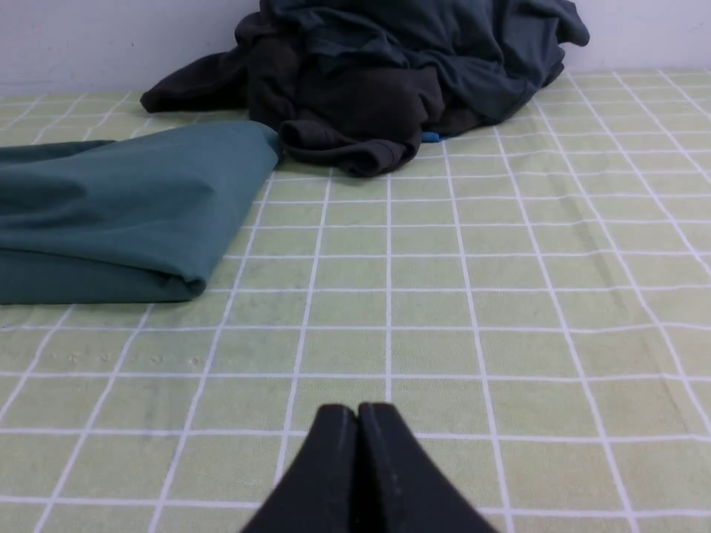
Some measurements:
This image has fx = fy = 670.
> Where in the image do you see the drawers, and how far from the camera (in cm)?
can't see any drawers
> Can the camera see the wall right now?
yes
